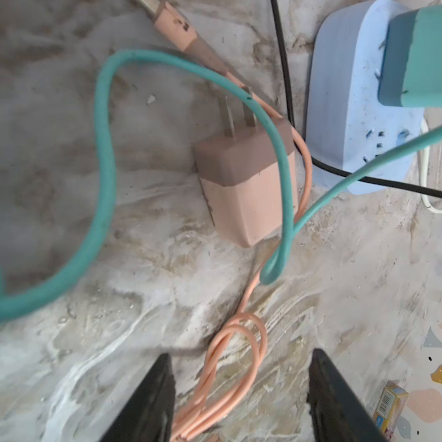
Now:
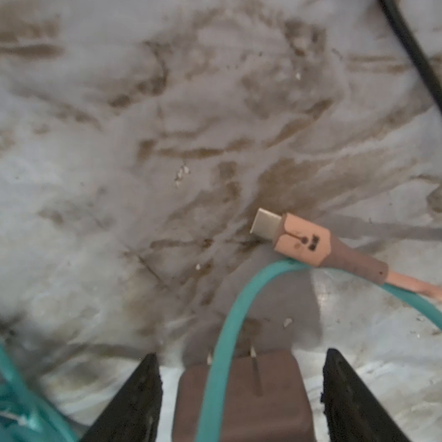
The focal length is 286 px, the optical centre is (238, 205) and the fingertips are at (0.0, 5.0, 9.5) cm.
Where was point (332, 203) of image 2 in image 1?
[203, 8]
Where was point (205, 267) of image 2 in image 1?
out of view
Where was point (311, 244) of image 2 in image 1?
[184, 26]
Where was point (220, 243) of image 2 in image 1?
out of view
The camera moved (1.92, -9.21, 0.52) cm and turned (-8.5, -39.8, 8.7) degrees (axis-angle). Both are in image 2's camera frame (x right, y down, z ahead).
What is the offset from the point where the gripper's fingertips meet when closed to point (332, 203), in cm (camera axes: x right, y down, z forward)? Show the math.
Same point in image 1: (203, 8)
Lens distortion: small
Without the rotation = (203, 8) rotated by (8.5, 39.8, -8.7) degrees = (386, -107)
Parallax in y = -107 - 203 = -310 px
Pixels from centre = -107 - 205 = -312 px
Depth = (focal length * move down - pixels from centre * move ahead) / parallax = (286 * (-9.21) - (-312) * 0.52) / (-310) = (-2634.06 - (-162.24)) / (-310) = -2471.82 / (-310) = 8.0 cm
Right of the camera = (x - centre x) * depth / focal length = (332 - 238) * 8.0 / 286 = 2.6 cm
Down from the camera = (y - centre y) * depth / focal length = (203 - 205) * 8.0 / 286 = -0.1 cm
From the fingertips = (right, down, depth) - fingertips = (2.6, -0.1, 8.0) - (0.0, 5.0, 9.5) = (2.6, -5.1, -1.5) cm
Between the fingers? no
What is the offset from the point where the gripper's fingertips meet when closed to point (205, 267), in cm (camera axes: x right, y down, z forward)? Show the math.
Same point in image 1: out of view, so can't triangulate
Estimated depth ≈ 8.8 cm
Right of the camera = (x - centre x) * depth / focal length = (205 - 238) * 8.8 / 286 = -1.0 cm
Down from the camera = (y - centre y) * depth / focal length = (267 - 205) * 8.8 / 286 = 1.9 cm
From the fingertips = (right, down, depth) - fingertips = (-1.0, 1.9, 8.8) - (0.0, 5.0, 9.5) = (-1.0, -3.1, -0.7) cm
Between the fingers? no
